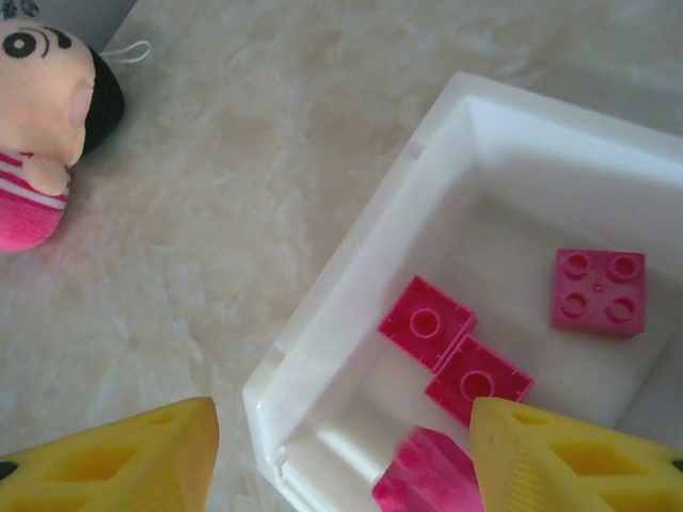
Trimming a strip off just one side edge, which side, left or right, would you crop to cut out the plush doll seen at (43, 117) but keep the blurred pink brick seen at (425, 475)?
Answer: Left.
Reading the image from its right edge, does the plush doll seen at (43, 117) come later than the blurred pink brick seen at (425, 475)?
Answer: Yes.
Does the blurred pink brick seen at (425, 475) fall short of being as far from the camera as the plush doll seen at (43, 117)?
Answer: Yes.
Would the blurred pink brick seen at (425, 475) need a longer hook than the plush doll seen at (43, 117) to pull it in to the camera?
Answer: No.
